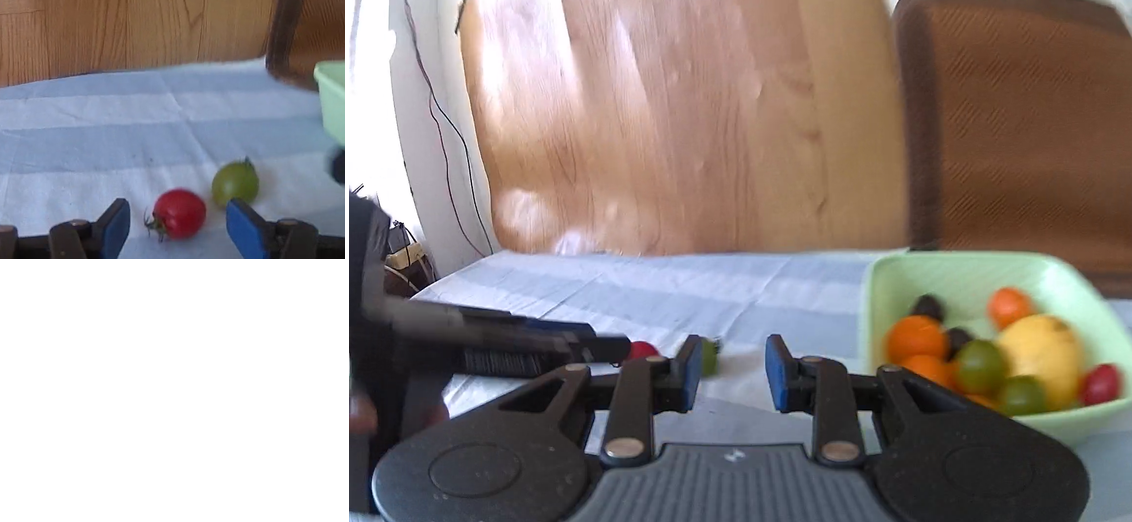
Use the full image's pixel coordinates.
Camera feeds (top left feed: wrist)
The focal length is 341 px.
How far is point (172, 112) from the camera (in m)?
0.312
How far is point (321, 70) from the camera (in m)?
0.302
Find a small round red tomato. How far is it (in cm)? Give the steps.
Location: (179, 213)
Edge pixels: (167, 191), (196, 233)
Size in the image = sqrt((196 - 167)^2 + (233 - 191)^2) = 51 px
Actual size: about 2.8 cm
Depth = focal length * actual size / size in the image = 341 * 2.8 / 51 = 18.7 cm
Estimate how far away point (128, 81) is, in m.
0.367
